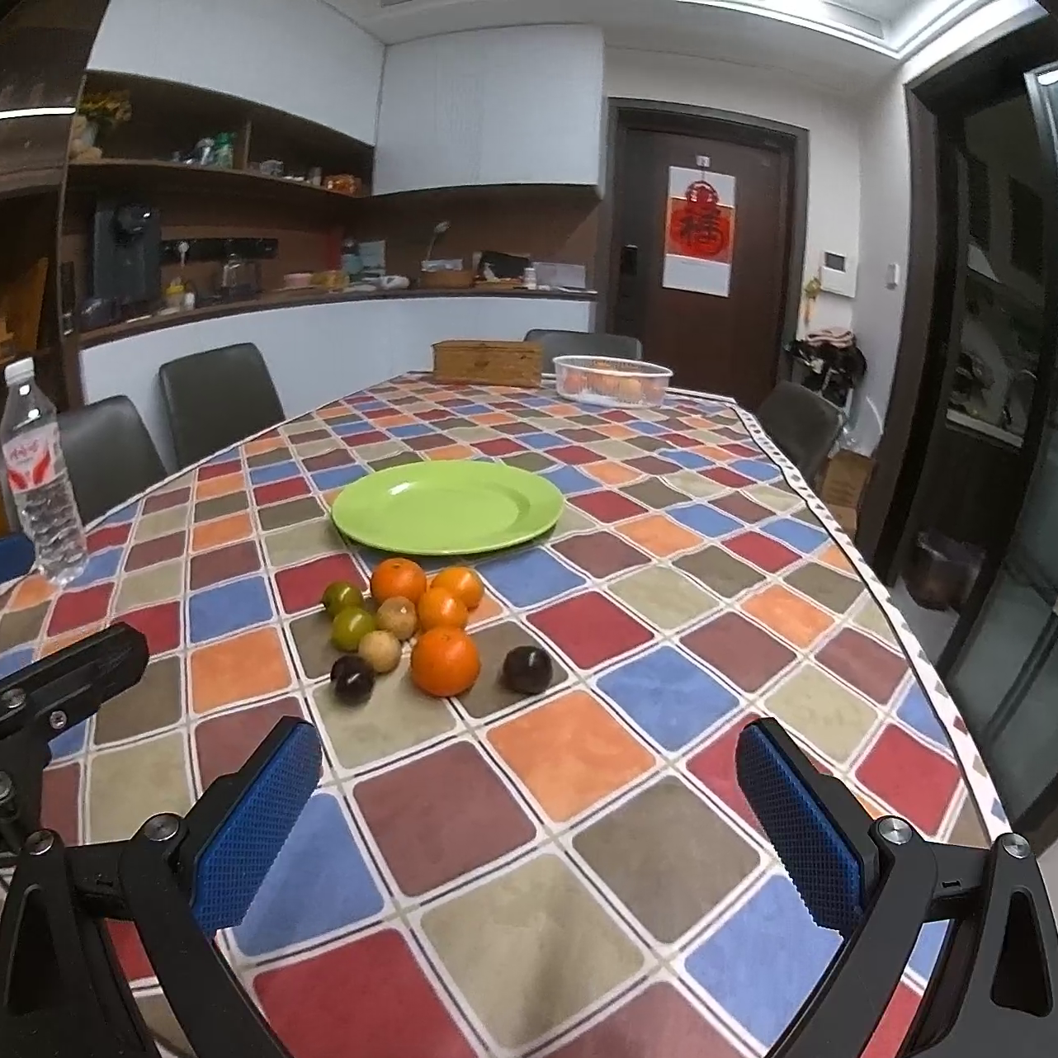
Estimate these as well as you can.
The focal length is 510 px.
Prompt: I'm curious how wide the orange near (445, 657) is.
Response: The breadth of the orange near (445, 657) is about 1.5 inches.

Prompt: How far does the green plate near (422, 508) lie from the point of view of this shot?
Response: The distance from the camera to the green plate near (422, 508) is 19.5 inches.

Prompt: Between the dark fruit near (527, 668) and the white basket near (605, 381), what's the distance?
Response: The white basket near (605, 381) lies at a distance from the dark fruit near (527, 668) of about 32.1 inches.

